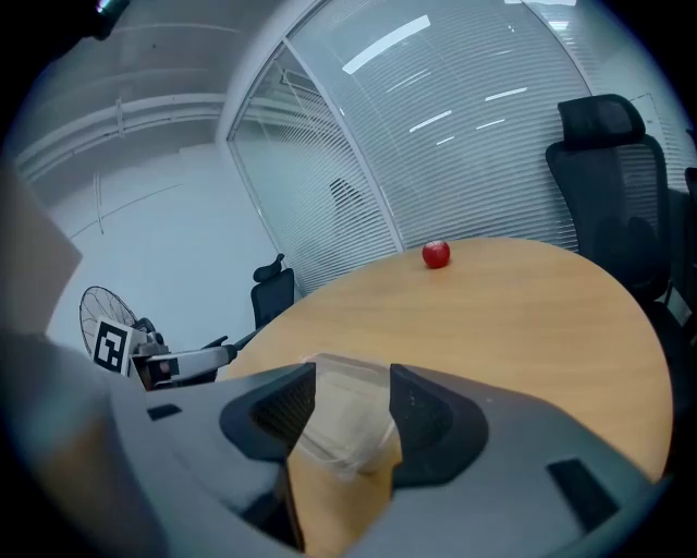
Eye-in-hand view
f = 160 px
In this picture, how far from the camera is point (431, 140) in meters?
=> Somewhere near 0.53 metres.
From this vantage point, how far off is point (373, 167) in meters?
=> Around 0.73 metres.
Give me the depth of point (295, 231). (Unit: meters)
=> I'd say 1.29 metres.
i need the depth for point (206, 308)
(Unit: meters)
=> Around 1.23 metres.
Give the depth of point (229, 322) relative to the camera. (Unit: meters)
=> I'd estimate 1.34 metres.
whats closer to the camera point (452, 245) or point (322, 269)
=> Point (452, 245) is closer to the camera.
